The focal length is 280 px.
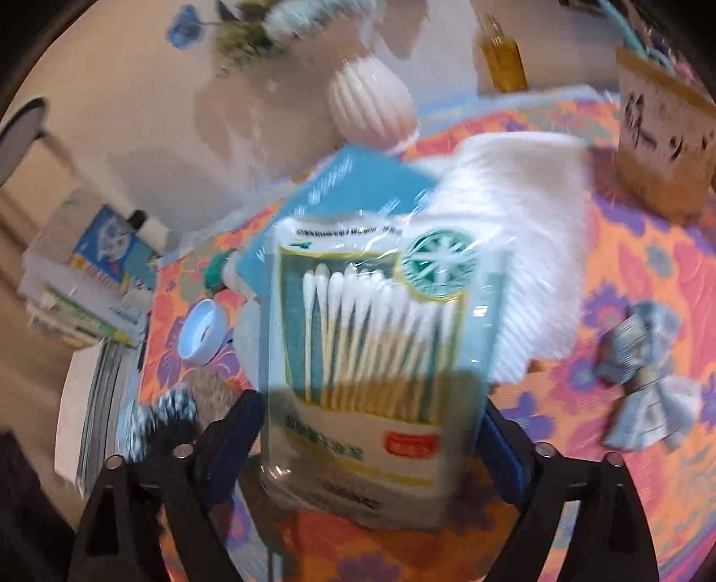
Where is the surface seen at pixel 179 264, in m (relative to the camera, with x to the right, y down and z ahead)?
(-0.285, -0.082, 0.359)

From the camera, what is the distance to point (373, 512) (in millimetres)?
92

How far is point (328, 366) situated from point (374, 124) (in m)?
0.254

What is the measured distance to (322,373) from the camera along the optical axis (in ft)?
0.289

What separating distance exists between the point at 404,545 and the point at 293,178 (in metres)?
0.421

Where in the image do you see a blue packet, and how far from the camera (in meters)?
[344, 188], 0.124 meters

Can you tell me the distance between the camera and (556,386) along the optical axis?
0.354 ft

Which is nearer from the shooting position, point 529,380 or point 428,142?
point 529,380

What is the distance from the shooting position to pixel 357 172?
12.5cm

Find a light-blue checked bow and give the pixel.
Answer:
(649, 381)

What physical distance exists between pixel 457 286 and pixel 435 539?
0.118 meters

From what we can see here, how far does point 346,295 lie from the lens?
0.084 m

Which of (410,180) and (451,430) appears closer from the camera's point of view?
(451,430)

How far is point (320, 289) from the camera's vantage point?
0.285 ft

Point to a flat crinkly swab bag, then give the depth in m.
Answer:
(371, 353), 0.083 m

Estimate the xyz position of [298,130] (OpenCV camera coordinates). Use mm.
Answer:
(-93, -276, 331)

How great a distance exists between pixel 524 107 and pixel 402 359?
0.338 meters

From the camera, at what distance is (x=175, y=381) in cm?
25.5

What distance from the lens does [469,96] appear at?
0.288 metres

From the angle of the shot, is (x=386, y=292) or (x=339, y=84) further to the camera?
(x=339, y=84)
